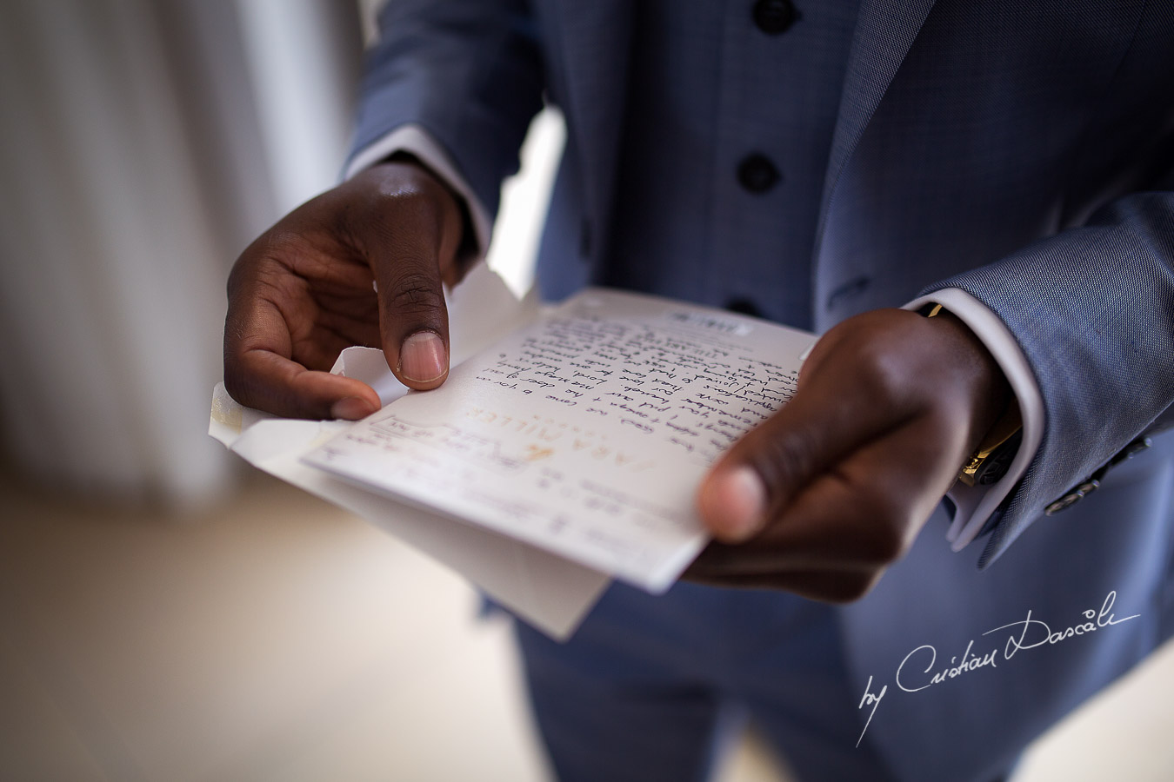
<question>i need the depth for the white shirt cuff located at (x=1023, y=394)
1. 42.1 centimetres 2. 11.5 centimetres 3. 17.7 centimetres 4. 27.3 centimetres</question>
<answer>4.</answer>
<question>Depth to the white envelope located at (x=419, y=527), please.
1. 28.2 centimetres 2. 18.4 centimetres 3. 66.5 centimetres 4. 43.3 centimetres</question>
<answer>1.</answer>
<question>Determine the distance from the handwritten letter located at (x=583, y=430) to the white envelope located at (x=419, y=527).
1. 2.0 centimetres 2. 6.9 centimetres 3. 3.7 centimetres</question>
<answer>2.</answer>
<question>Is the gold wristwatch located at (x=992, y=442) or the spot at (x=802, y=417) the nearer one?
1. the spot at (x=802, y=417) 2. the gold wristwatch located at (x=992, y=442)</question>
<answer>1.</answer>
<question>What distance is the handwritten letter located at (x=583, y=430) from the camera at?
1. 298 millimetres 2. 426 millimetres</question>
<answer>1.</answer>
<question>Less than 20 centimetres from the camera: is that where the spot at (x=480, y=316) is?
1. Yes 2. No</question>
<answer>2.</answer>
